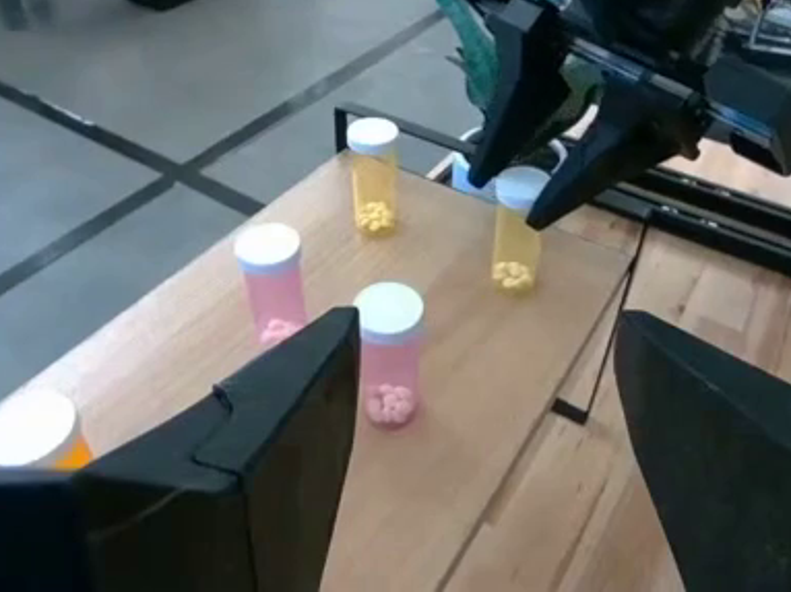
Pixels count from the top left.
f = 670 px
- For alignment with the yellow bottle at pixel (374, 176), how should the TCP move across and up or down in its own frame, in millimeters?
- In the tool frame, pointing the fingers straight at the yellow bottle at pixel (374, 176) calls for a shift of 46mm to the left and 43mm down.
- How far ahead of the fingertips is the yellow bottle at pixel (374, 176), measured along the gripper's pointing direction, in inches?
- Moving straight along its axis, the tool tip reaches the level of the yellow bottle at pixel (374, 176) after 10.0in.
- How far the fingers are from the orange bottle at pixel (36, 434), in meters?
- The separation between the fingertips and the orange bottle at pixel (36, 434) measures 0.170m.
